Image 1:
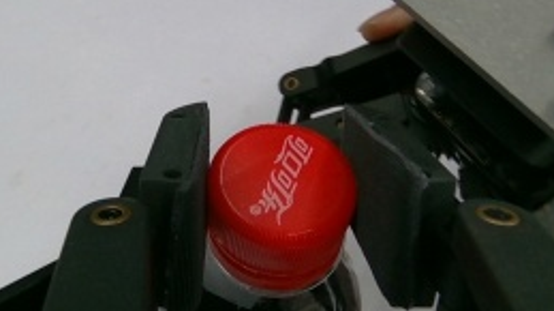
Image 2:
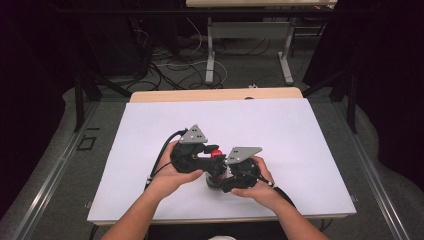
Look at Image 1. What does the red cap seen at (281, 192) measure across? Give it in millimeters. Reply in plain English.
Side to side, the width of the red cap seen at (281, 192) is about 28 mm.

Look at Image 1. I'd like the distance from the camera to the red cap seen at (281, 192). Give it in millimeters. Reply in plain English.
The red cap seen at (281, 192) appears at a camera distance of 90 mm.

